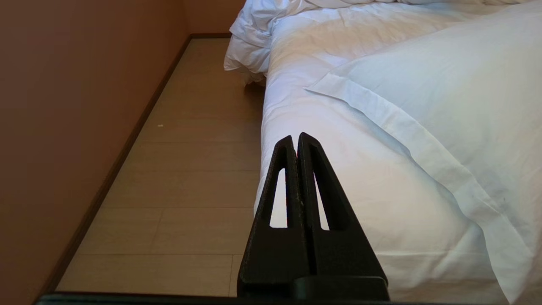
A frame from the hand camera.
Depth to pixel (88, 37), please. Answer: Its depth is about 1.132m.
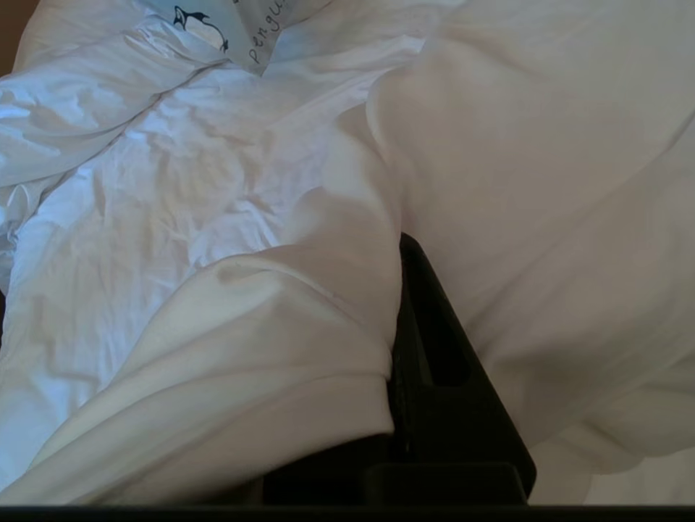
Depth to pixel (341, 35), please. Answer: Its depth is about 0.837m.
